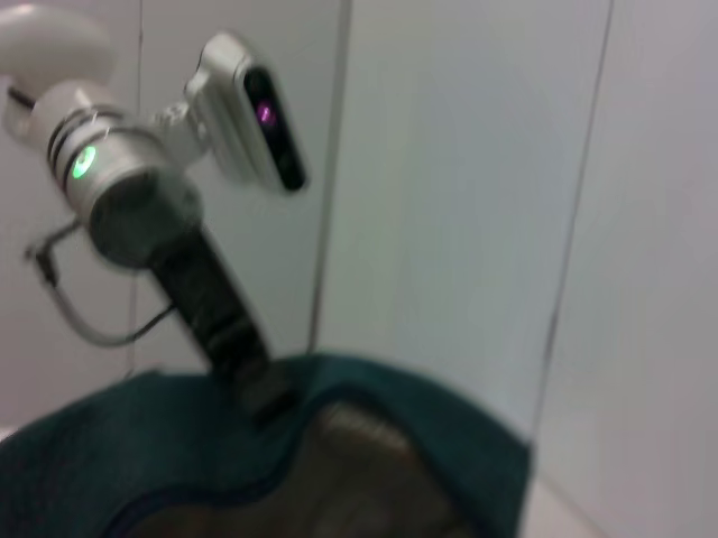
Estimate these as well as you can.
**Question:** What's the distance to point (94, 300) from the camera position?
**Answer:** 1.38 meters

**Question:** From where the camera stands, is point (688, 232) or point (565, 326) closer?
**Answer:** point (688, 232)

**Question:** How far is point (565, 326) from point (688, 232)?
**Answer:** 0.15 meters

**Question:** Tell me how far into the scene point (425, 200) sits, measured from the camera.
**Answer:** 0.85 meters

